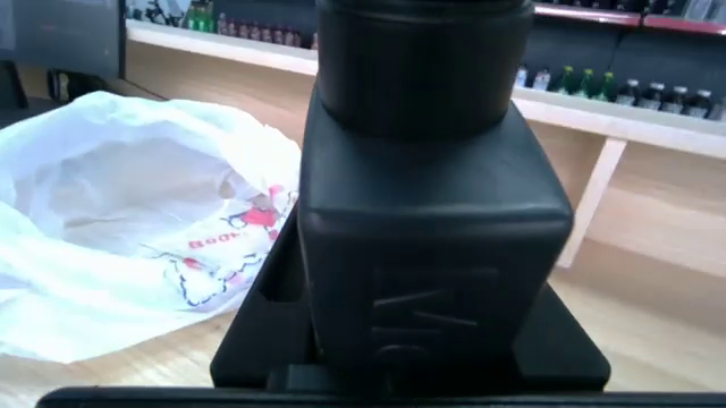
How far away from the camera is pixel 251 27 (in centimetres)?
193.6

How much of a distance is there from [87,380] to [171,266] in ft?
0.307

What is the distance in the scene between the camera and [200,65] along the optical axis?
0.677m

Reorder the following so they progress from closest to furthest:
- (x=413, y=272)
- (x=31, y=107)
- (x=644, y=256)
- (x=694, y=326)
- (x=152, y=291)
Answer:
(x=413, y=272) < (x=152, y=291) < (x=694, y=326) < (x=644, y=256) < (x=31, y=107)

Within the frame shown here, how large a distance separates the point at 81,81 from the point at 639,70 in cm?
200.8

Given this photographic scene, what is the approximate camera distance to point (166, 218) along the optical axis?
0.429m

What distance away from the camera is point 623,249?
0.482 metres

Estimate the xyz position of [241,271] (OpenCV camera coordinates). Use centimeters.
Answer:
(-9.8, 5.4, 30.2)

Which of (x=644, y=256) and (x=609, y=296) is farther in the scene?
(x=644, y=256)

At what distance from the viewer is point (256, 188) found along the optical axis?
467 mm

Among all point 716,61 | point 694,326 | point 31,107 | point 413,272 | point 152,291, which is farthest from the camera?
point 716,61

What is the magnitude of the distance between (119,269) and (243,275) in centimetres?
9.8

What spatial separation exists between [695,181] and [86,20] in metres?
0.869

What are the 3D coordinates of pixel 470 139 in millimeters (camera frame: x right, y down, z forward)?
(17, -10, 59)

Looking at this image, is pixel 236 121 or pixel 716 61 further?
pixel 716 61

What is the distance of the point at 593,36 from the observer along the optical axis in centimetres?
166.5

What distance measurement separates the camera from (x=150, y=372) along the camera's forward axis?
0.827 ft

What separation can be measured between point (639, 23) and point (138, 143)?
6.454 feet

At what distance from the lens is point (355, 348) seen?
6.6cm

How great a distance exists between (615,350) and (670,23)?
179.8 centimetres

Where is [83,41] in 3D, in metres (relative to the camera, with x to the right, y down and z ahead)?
(-0.437, -0.260, 0.578)

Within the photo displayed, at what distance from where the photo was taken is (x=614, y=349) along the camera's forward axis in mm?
325

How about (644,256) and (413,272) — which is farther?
(644,256)
